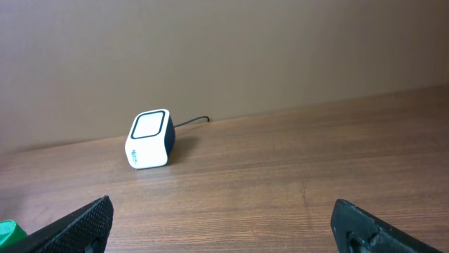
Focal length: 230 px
How far ahead, along the approach direction, is the green-lidded jar from the gripper fingers? (Unit: centimetres) Roughly is fine. Number only.
12
Give the two-axis move, ignoring depth, that centers the gripper on the green-lidded jar. (Unit: centimetres) Roughly is fine. Number only. Use signs: + is right and down.
(-25, +16)
